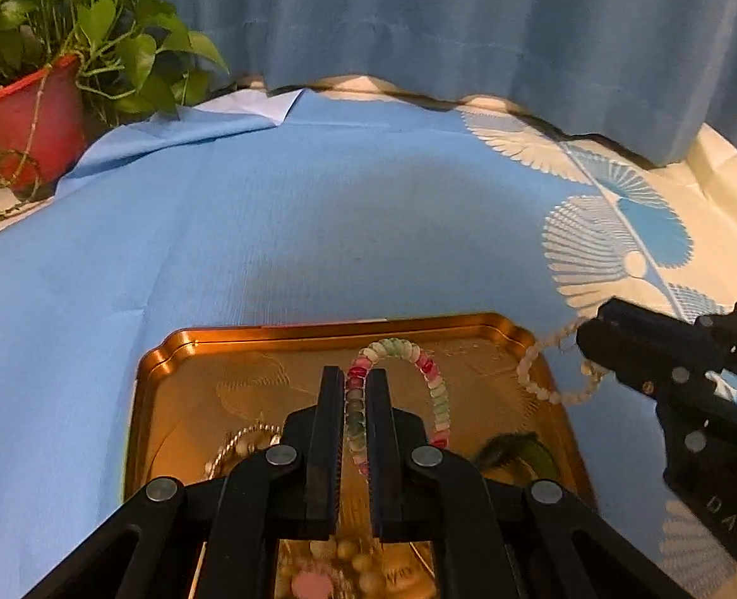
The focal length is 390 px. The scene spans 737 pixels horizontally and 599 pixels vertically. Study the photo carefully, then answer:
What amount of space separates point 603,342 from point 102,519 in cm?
24.4

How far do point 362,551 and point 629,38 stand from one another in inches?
25.73

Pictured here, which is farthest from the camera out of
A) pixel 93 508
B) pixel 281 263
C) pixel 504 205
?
pixel 504 205

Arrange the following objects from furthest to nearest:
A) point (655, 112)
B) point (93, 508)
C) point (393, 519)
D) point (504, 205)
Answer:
point (655, 112) → point (504, 205) → point (93, 508) → point (393, 519)

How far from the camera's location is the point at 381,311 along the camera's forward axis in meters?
0.26

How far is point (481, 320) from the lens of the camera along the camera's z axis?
0.25 metres

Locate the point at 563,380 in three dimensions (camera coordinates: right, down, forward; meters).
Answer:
(0.134, 0.057, 0.241)

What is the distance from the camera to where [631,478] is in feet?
0.64

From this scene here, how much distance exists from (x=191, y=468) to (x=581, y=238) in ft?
1.27

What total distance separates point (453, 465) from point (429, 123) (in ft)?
1.59

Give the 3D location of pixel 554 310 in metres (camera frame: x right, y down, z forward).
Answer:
(0.147, 0.010, 0.283)

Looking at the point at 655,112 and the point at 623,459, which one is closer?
the point at 623,459

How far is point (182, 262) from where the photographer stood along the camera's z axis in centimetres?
26.9

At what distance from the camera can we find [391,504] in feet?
0.23

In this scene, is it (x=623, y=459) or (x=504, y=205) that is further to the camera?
(x=504, y=205)

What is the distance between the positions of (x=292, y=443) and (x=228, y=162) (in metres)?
0.34

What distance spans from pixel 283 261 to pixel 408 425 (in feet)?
0.69

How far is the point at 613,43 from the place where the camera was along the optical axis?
37.3cm

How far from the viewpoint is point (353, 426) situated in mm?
122

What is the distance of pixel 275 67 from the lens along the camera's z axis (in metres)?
0.42

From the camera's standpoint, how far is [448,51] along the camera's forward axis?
430 millimetres

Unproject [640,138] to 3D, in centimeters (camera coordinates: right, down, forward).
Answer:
(44.4, -25.3, 47.6)

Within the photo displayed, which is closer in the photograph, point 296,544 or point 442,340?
point 296,544
